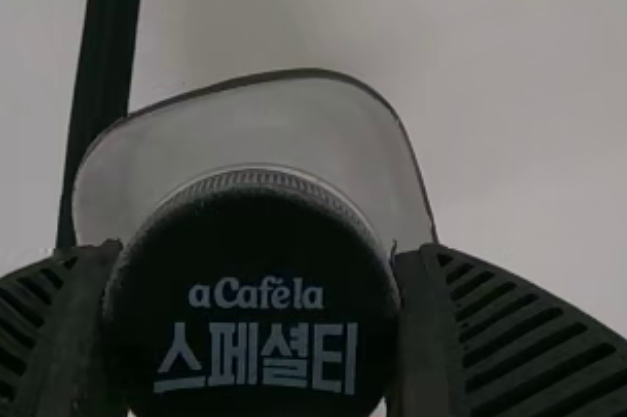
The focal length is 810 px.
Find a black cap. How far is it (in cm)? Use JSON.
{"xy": [249, 309], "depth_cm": 10.3}
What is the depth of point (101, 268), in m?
0.115
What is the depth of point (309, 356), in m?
0.103
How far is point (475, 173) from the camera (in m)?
0.303
